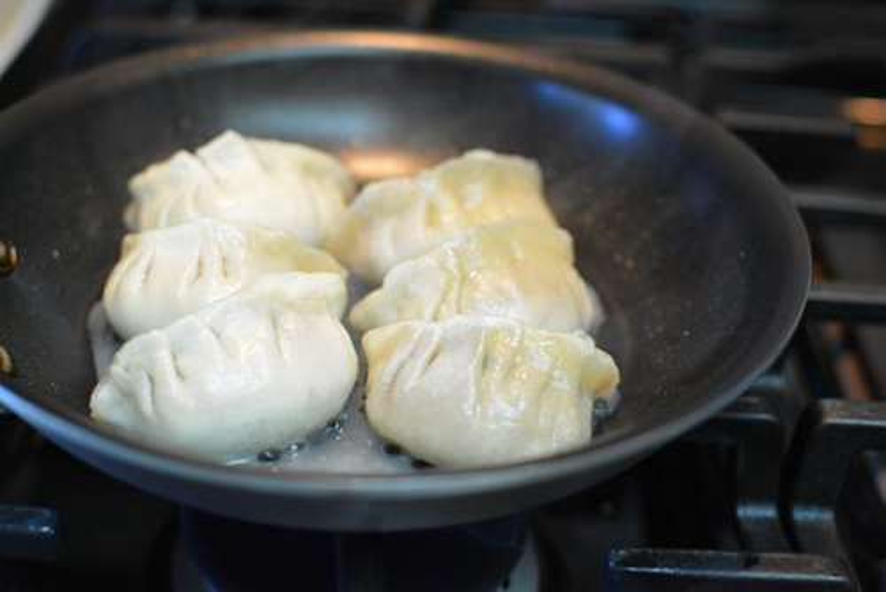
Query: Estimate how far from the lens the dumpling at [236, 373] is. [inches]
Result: 17.2 inches.
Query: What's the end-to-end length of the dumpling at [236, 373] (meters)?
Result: 0.082 meters.
